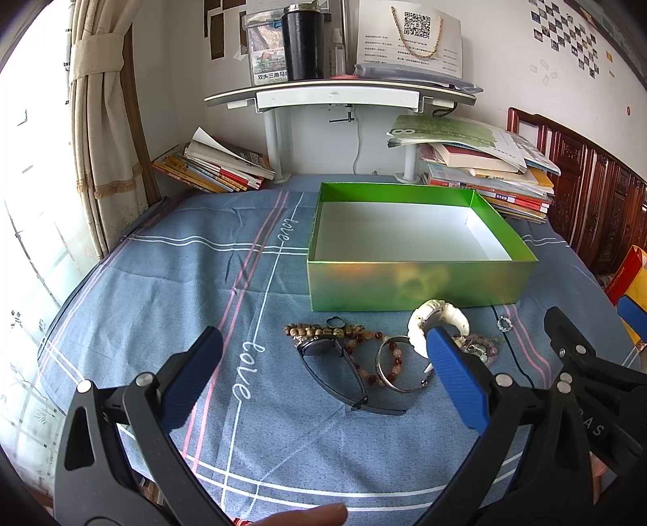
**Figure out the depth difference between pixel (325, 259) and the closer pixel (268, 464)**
20.0 centimetres

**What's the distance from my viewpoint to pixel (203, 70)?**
48.4 centimetres

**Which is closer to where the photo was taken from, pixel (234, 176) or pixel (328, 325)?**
pixel (328, 325)

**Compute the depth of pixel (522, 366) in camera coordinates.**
18.6 centimetres

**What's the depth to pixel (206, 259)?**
35.7 centimetres

